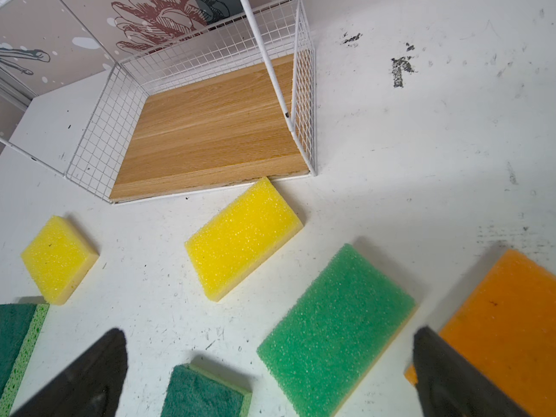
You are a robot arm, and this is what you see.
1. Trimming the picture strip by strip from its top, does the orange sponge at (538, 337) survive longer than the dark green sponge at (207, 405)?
no
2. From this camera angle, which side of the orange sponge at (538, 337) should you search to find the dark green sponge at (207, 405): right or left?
left
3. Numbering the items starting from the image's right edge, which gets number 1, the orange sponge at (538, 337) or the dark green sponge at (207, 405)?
the orange sponge
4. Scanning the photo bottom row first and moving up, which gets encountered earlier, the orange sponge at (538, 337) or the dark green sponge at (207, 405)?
the dark green sponge
